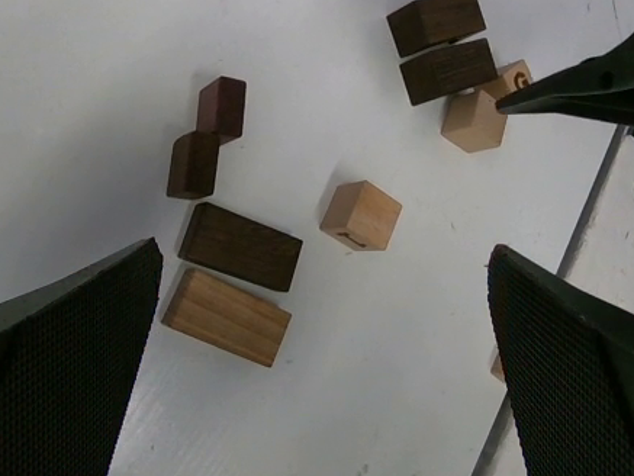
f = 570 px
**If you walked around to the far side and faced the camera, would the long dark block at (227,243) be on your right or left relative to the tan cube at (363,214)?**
Right

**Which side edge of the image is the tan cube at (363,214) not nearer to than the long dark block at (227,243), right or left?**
Left

